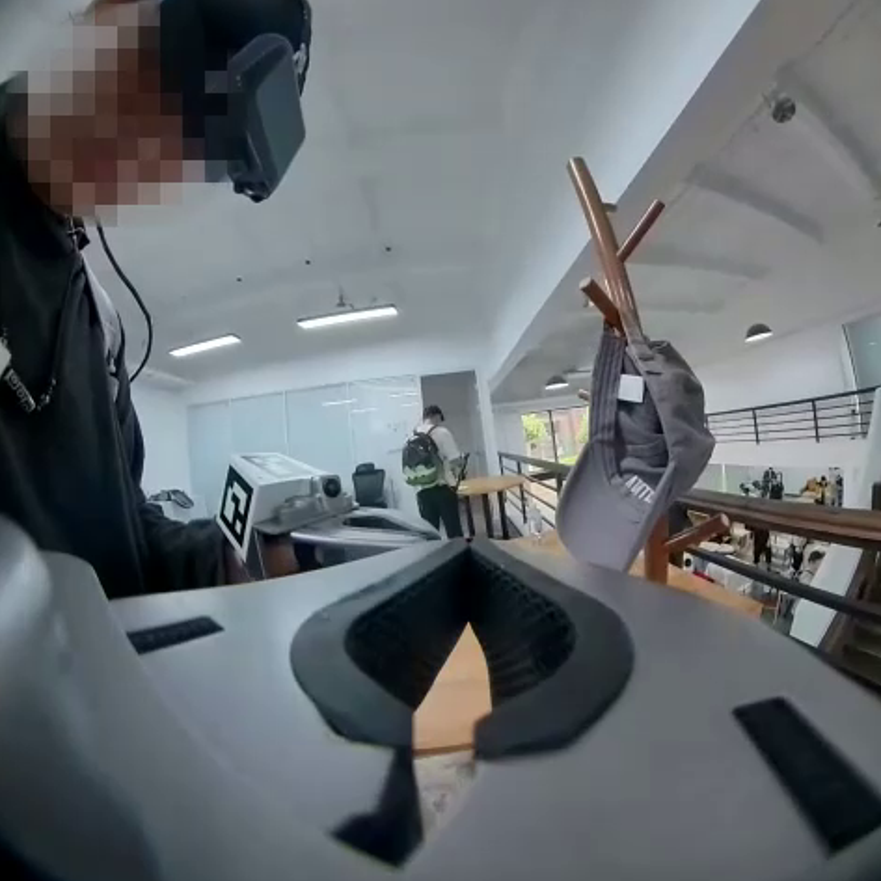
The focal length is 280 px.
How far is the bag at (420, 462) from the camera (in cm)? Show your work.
Real span ≈ 52.2 cm
Edges: (413, 434), (427, 486)
Span in pixels = √((427 - 413)² + (486 - 434)²) = 54 px
Depth = focal length · real span / span in pixels = 280 · 52.2 / 54 = 270.7 cm
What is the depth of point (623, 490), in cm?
30.2
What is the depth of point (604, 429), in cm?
32.8
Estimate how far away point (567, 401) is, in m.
5.565
